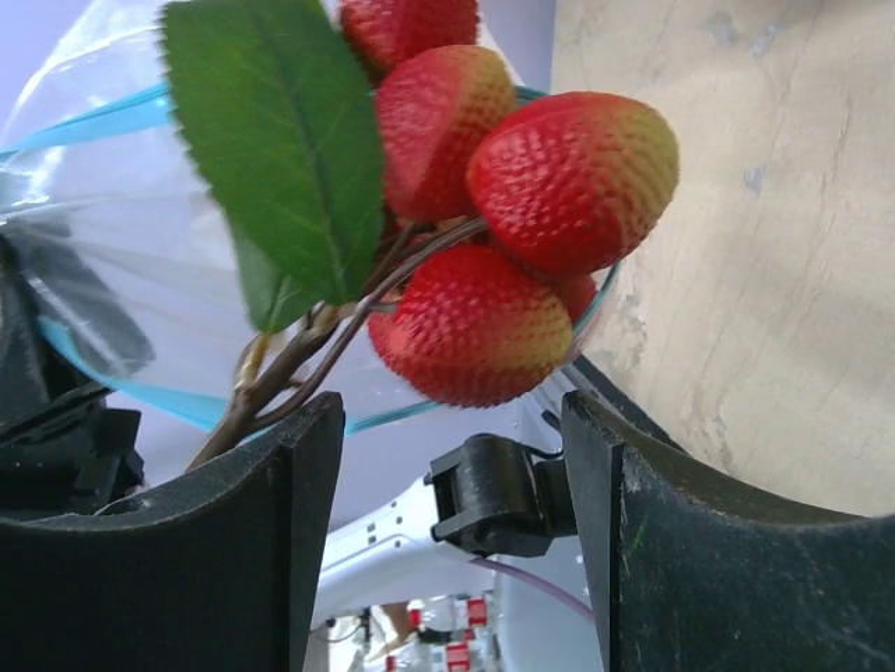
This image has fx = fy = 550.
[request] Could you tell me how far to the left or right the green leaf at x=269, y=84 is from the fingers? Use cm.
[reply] 3.7 centimetres to the left.
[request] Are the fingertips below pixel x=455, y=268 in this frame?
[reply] Yes.
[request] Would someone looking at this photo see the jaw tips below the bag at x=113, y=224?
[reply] Yes.
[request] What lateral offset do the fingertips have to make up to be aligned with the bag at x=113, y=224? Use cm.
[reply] 10.5 centimetres to the left.
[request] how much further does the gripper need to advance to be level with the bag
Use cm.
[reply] 5.3 centimetres.
